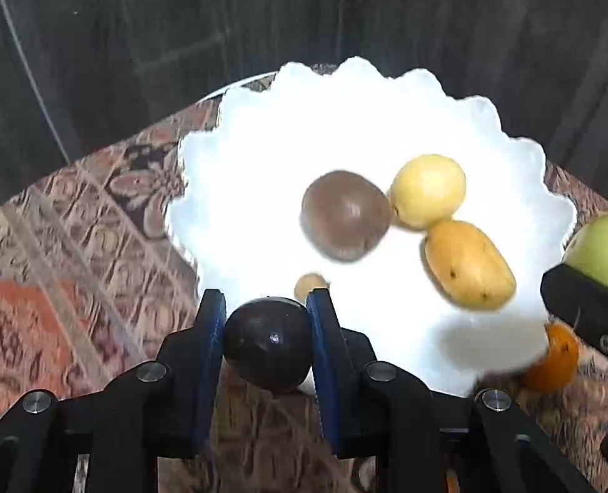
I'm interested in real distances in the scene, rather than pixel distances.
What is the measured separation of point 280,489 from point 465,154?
0.292 metres

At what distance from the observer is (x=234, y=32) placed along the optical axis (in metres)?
0.417

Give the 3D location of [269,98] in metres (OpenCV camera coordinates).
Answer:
(-0.027, -0.121, 0.297)

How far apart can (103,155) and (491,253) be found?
34.2 centimetres

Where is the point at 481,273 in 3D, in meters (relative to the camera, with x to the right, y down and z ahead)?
(0.119, 0.020, 0.237)

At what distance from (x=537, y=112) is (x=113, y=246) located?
466 mm

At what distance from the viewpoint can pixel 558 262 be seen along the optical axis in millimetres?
225

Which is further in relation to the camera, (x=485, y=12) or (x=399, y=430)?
(x=485, y=12)

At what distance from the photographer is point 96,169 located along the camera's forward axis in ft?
1.033

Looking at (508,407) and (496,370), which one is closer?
(508,407)

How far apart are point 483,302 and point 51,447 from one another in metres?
0.249

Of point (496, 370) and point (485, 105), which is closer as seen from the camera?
point (496, 370)

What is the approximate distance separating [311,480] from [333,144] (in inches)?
10.22

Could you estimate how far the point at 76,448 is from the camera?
66mm

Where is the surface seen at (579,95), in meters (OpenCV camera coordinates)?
(0.311, -0.152, 0.321)

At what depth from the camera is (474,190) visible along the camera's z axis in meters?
0.304

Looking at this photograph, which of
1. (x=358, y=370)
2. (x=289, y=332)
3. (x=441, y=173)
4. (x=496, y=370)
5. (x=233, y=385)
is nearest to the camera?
(x=358, y=370)

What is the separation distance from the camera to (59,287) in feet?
0.816

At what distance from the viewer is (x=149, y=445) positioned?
0.064 m

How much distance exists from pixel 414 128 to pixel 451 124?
0.035 meters

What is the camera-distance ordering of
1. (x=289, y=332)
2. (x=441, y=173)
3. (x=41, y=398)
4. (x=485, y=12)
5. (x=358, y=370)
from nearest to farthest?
(x=41, y=398) → (x=358, y=370) → (x=289, y=332) → (x=441, y=173) → (x=485, y=12)

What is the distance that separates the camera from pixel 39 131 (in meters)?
0.327

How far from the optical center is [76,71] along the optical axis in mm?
312
